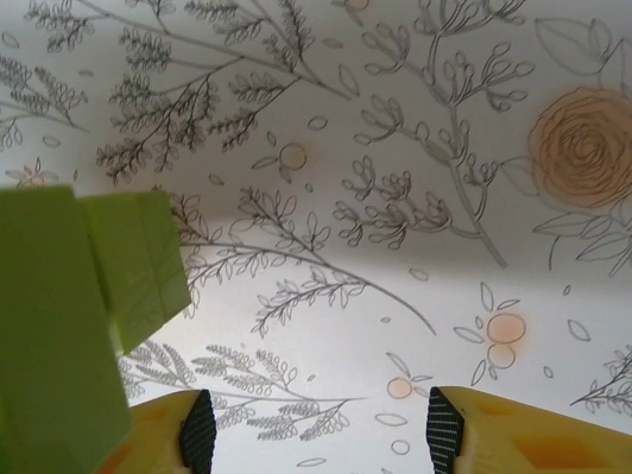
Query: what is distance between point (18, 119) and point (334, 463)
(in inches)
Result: Roughly 6.7 in
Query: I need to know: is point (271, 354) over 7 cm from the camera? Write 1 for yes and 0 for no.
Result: 1
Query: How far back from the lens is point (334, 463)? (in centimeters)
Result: Roughly 17.1 cm
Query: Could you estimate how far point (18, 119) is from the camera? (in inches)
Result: Roughly 6.4 in
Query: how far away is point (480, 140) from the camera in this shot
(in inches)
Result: Roughly 6.0 in
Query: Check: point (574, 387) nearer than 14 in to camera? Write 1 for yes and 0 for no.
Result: 1
